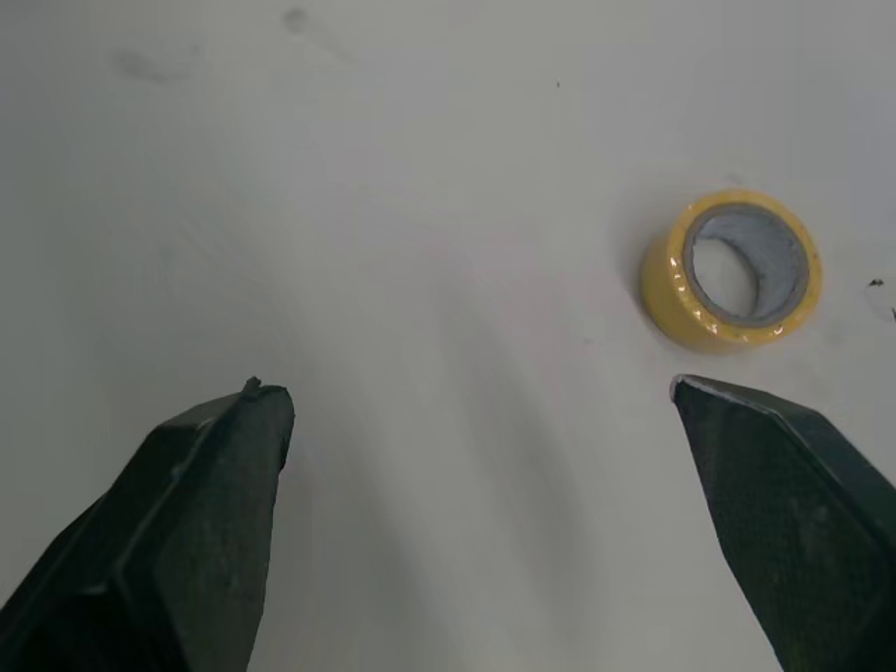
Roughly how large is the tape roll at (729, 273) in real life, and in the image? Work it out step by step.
Physical size: about 5.1 cm
Opposite edges: (650, 313), (808, 234)
Size in pixels = sqrt((808 - 650)^2 + (313 - 234)^2) = 177 px
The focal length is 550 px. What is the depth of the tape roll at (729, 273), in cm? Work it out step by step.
Depth = focal length * physical size / size in pixels = 550 * 5.1 / 177 = 15.8 cm
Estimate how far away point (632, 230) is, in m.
0.161
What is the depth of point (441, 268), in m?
0.152
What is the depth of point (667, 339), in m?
0.154
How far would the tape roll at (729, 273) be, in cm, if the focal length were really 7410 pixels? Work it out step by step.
Depth = focal length * physical size / size in pixels = 7410 * 5.1 / 177 = 213.5 cm
